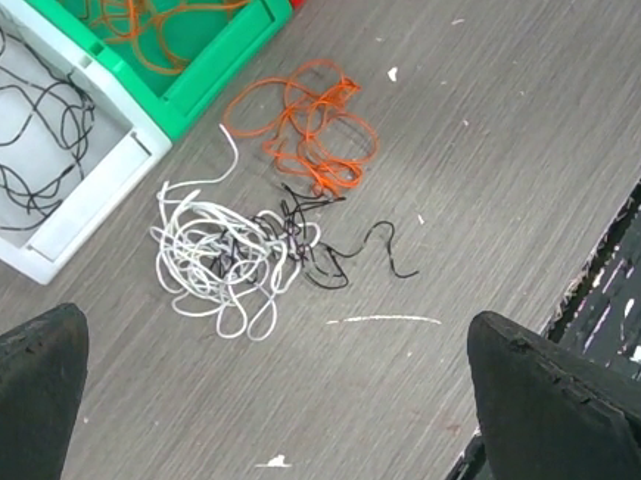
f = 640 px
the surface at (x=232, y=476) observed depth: 16.3 inches
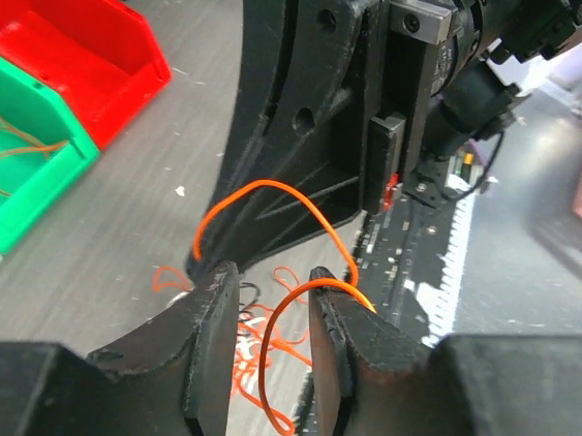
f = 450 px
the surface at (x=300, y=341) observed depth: 17.1 inches
